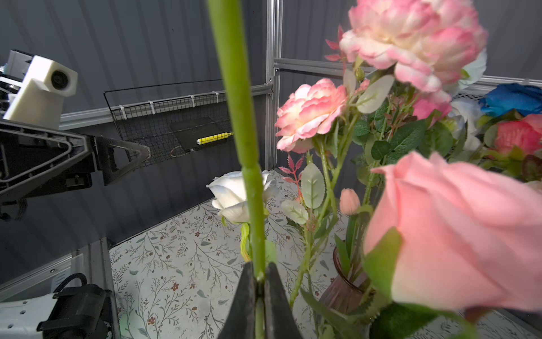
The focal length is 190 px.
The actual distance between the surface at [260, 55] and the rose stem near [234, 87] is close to 81.0 cm.
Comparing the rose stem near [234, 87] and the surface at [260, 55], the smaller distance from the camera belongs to the rose stem near [234, 87].
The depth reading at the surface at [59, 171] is 16.8 cm.
